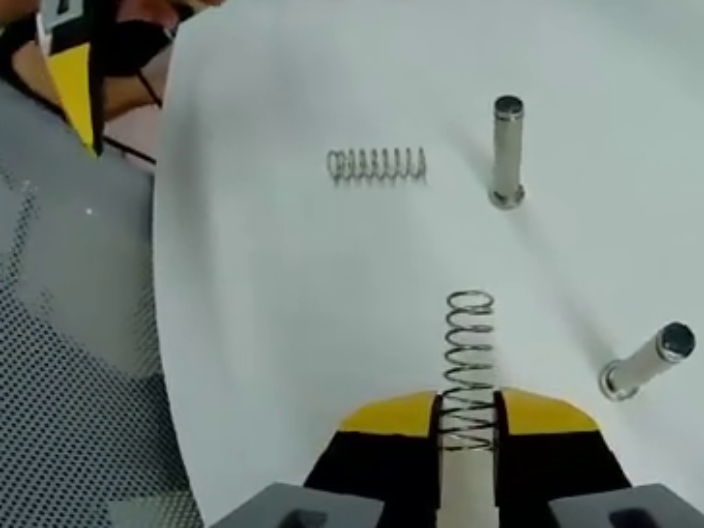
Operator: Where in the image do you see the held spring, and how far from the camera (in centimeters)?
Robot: (x=470, y=341), 16.0 cm
